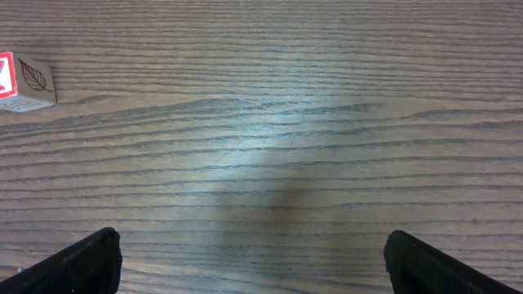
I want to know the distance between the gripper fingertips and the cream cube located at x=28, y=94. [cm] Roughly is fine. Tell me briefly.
The gap is 19 centimeters.
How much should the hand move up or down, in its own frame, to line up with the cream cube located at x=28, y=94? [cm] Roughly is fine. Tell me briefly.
The gripper should go 3 centimeters up.
